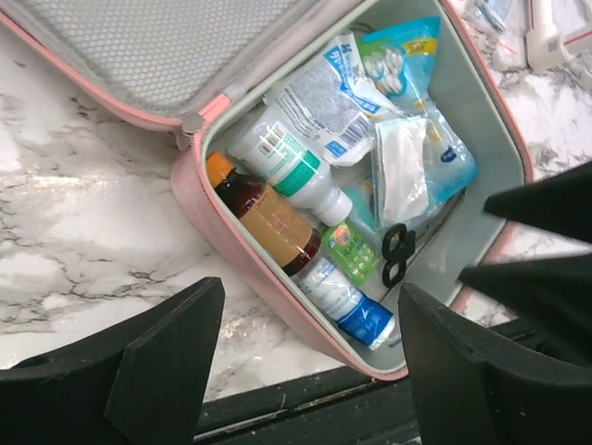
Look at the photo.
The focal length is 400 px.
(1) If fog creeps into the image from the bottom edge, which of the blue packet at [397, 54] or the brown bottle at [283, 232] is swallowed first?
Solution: the brown bottle
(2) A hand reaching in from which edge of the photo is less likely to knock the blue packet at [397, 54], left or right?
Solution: left
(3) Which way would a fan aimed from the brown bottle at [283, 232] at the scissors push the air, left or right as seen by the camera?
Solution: right
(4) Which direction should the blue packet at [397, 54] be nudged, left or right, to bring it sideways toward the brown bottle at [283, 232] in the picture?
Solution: left
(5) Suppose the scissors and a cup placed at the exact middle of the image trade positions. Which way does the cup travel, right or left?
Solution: right
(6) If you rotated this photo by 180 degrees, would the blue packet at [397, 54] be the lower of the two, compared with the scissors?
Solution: yes
